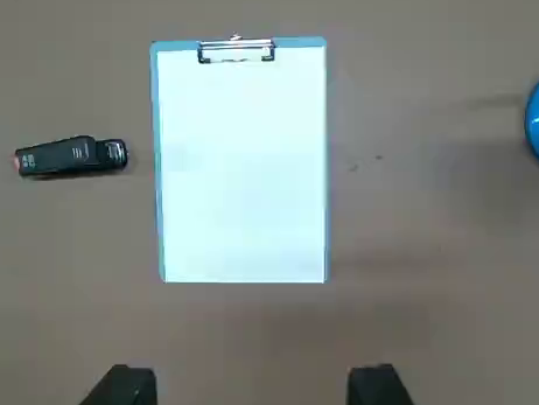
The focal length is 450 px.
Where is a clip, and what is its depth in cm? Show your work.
Position in the image: (236, 51)
Opposite edges: (197, 51), (274, 48)
Size in the image = √((274 - 197)² + (51 - 48)²) = 77 px
True size ≈ 9.6 cm
Depth = focal length × true size / size in the image = 450 × 9.6 / 77 = 56.1 cm
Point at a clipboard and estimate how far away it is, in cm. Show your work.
Position in the image: (158, 146)
Opposite edges: (237, 37), (243, 282)
Size in the image = √((243 - 237)² + (282 - 37)²) = 245 px
True size ≈ 30.9 cm
Depth = focal length × true size / size in the image = 450 × 30.9 / 245 = 56.8 cm
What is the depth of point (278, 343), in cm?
60.3
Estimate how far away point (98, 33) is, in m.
0.570
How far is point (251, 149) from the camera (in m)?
0.572
